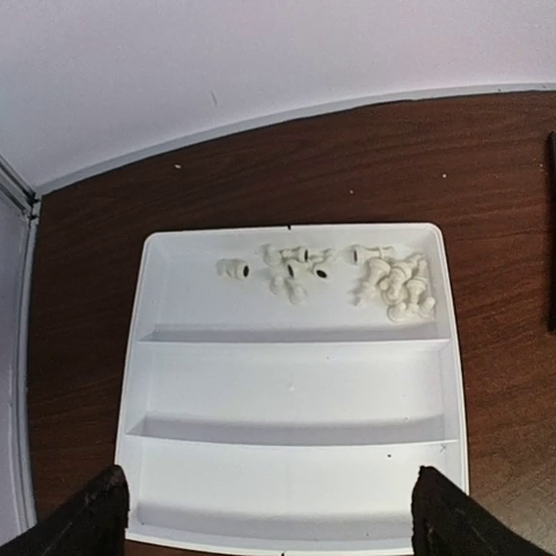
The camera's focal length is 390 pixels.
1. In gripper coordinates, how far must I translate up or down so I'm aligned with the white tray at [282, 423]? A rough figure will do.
down: 14 centimetres
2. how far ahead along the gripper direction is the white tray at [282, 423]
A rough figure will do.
17 centimetres
